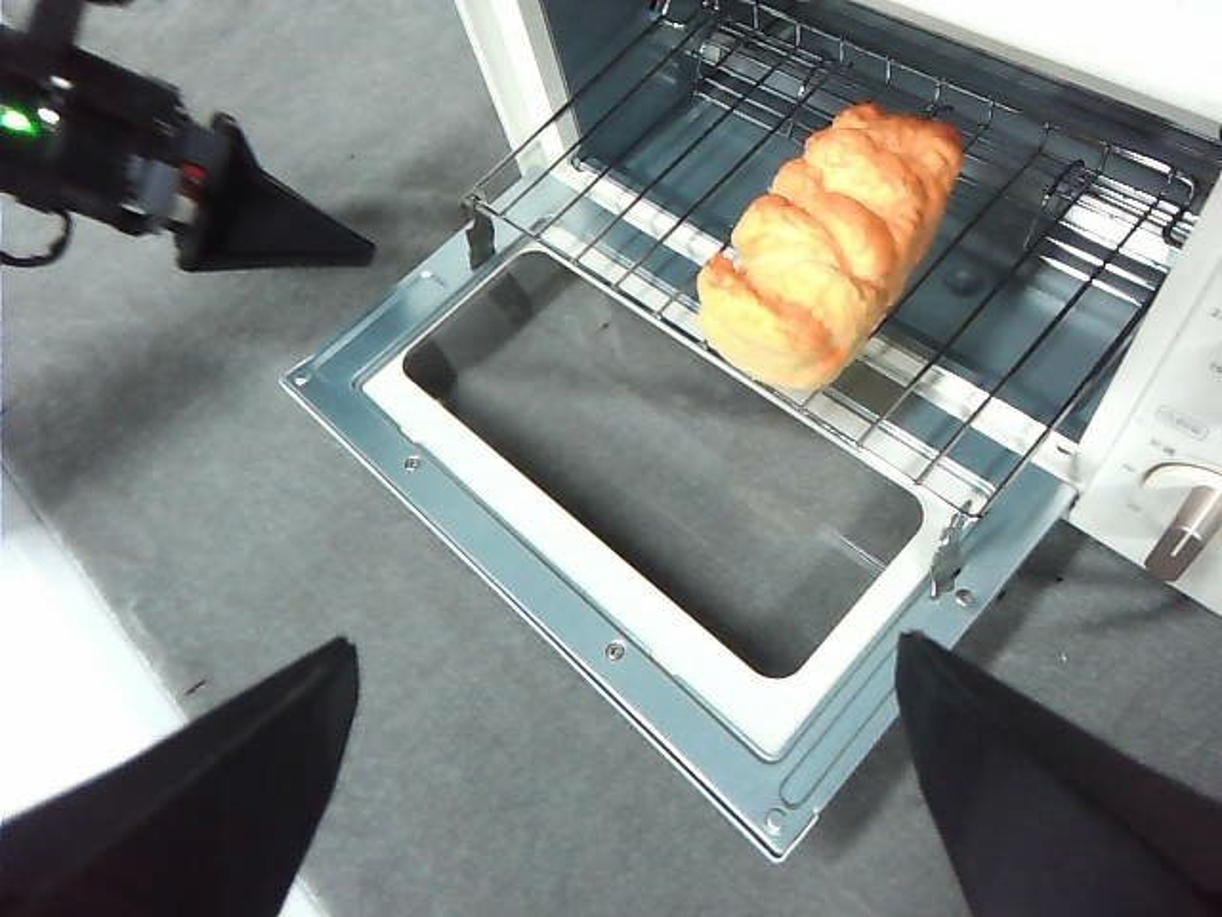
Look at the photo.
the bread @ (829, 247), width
55 mm
